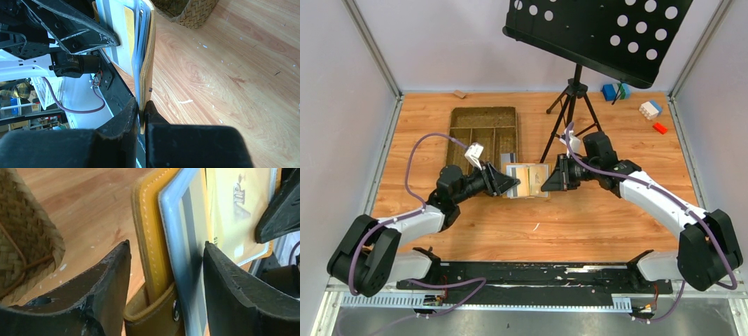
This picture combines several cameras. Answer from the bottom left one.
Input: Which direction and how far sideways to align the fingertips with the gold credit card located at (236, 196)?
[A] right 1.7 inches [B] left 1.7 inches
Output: [A] right 1.7 inches
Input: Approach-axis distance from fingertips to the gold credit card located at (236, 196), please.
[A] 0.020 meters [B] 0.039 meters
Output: [B] 0.039 meters
